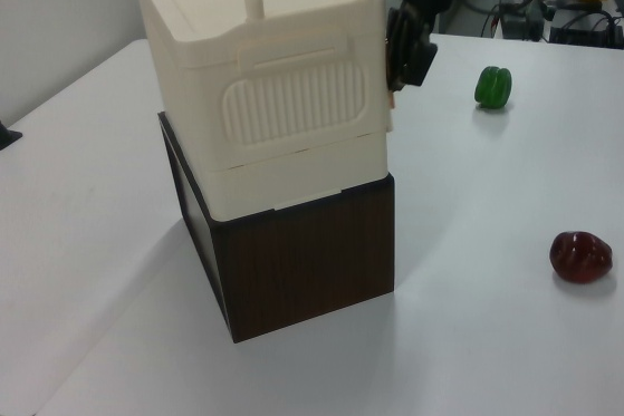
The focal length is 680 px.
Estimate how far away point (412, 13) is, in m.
0.85
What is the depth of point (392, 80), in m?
0.89
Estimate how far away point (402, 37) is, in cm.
85.7
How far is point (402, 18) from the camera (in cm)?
86.9
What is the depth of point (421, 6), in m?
0.82
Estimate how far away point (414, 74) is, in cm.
86.7
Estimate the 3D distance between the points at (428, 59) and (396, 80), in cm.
6.2
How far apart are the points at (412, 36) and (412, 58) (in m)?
0.03
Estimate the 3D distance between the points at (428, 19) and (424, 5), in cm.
1.8
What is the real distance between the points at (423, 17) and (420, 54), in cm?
4.5
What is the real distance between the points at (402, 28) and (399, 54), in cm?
3.2
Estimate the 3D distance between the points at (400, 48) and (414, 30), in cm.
3.3
